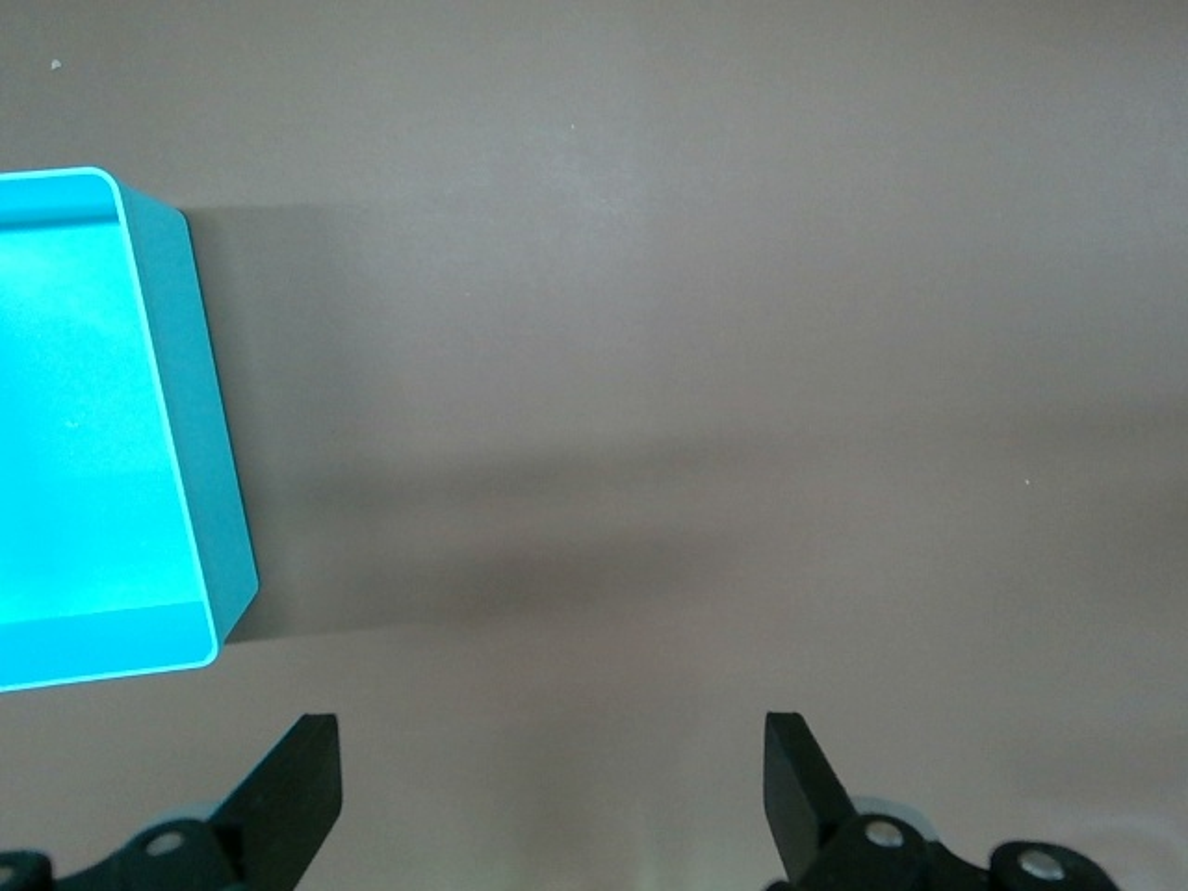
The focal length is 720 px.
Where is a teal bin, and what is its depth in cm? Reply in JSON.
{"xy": [125, 546], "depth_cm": 56.5}
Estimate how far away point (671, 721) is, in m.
0.636
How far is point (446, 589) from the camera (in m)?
0.592
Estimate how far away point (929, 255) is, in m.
0.565
